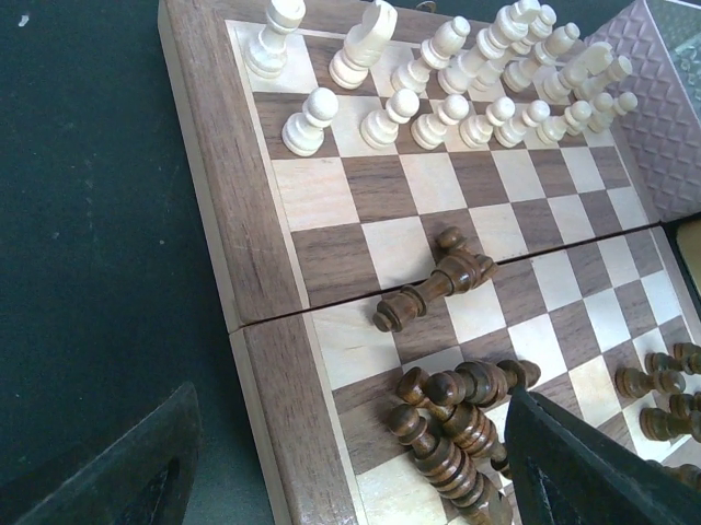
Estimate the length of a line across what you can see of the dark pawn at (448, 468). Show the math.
Physical size: about 1.6 cm
Edge pixels: (431, 485), (465, 454)
Apparent size = sqrt((465 - 431)^2 + (485 - 454)^2) = 46 px
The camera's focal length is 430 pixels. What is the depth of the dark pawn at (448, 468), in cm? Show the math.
Depth = focal length * physical size / apparent size = 430 * 1.6 / 46 = 15.0 cm
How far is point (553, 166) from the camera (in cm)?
24.6
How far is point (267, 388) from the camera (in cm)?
13.9
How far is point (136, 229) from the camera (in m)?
0.157
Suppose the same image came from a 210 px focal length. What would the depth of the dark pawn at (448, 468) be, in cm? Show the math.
Depth = focal length * physical size / apparent size = 210 * 1.6 / 46 = 7.3 cm
